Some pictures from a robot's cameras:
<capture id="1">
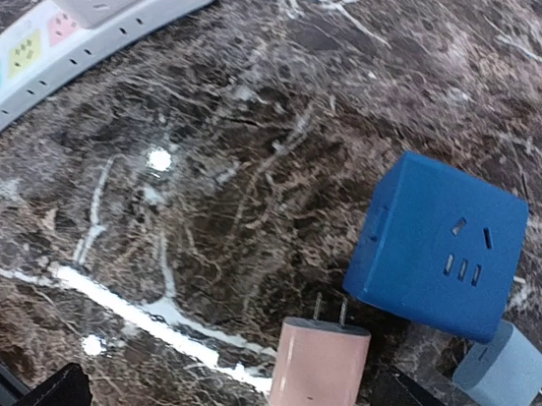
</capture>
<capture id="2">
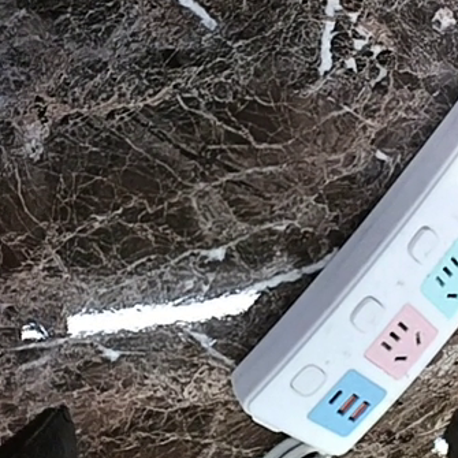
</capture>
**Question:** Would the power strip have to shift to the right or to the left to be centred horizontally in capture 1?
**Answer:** Right.

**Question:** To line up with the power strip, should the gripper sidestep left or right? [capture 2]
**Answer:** Right.

